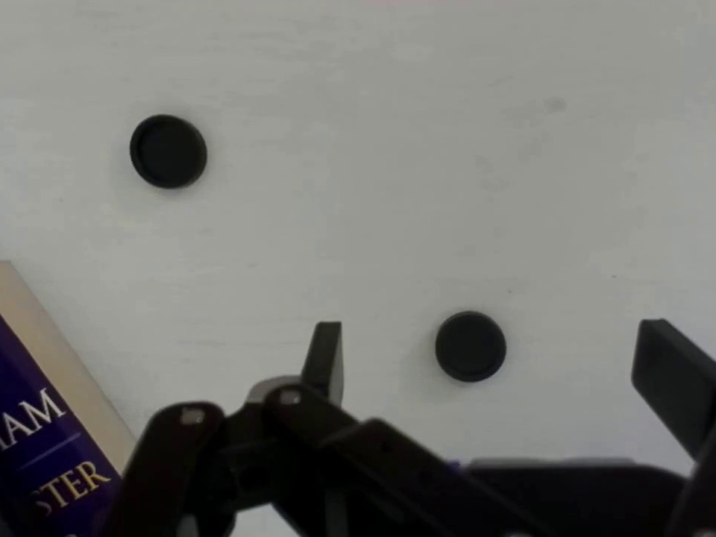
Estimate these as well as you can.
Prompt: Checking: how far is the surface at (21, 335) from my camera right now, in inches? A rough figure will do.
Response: 9

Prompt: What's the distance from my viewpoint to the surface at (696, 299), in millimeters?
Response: 236

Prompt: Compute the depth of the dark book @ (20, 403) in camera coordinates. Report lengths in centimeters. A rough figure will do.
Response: 24

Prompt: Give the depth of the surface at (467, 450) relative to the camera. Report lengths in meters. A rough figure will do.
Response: 0.26

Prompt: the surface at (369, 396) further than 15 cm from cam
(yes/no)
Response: yes

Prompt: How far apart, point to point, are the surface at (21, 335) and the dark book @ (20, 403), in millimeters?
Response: 29

